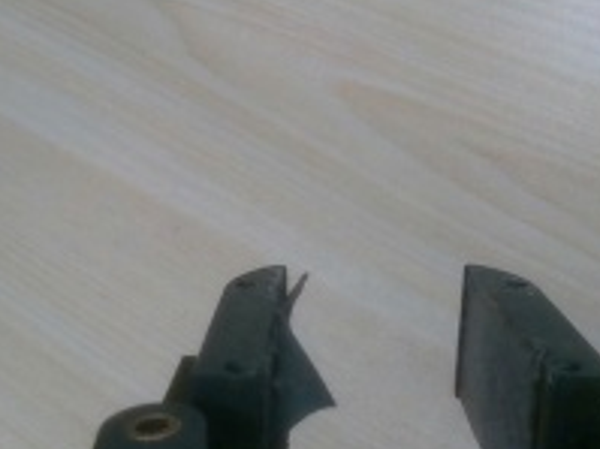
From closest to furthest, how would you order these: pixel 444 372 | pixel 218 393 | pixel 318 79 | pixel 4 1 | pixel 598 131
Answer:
1. pixel 218 393
2. pixel 444 372
3. pixel 598 131
4. pixel 318 79
5. pixel 4 1

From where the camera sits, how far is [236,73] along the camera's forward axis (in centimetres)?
23.0

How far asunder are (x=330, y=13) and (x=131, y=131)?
3.24 inches

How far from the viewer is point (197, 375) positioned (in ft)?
0.246

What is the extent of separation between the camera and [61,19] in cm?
25.4

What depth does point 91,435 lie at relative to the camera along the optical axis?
0.170 meters

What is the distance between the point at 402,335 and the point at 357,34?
0.370 ft

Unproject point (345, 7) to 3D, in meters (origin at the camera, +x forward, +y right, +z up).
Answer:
(0.241, 0.016, 0.077)

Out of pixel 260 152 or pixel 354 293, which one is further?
pixel 260 152

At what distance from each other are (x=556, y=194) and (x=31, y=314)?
157 millimetres

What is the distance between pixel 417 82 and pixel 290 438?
0.123 metres

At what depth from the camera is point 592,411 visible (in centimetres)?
6.9

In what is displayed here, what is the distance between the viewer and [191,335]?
0.180 metres

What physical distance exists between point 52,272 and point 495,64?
6.14 inches

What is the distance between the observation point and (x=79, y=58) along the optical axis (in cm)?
24.2

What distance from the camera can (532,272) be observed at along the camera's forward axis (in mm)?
180

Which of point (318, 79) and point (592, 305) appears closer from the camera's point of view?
point (592, 305)

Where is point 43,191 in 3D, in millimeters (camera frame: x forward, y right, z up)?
(213, -82, 10)

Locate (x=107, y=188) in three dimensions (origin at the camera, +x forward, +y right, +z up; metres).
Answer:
(0.211, -0.061, 0.011)

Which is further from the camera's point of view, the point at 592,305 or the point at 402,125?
the point at 402,125

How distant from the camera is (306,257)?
0.190 m

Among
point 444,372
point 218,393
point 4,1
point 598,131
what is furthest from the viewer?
point 4,1
